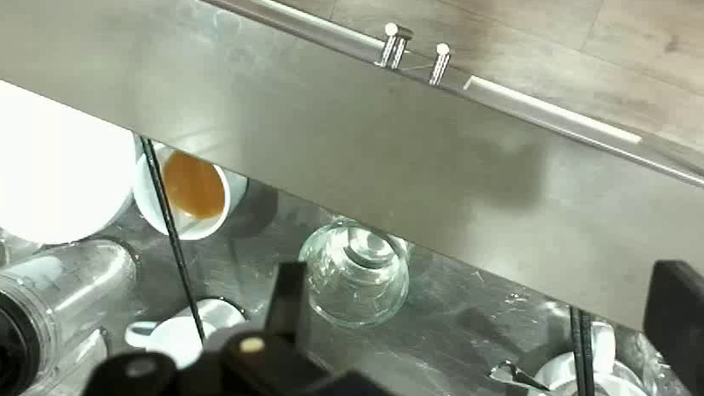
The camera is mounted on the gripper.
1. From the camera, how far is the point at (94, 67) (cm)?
41.1 cm
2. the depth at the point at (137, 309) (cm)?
65.9 cm
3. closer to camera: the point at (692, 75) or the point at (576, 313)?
The point at (576, 313)
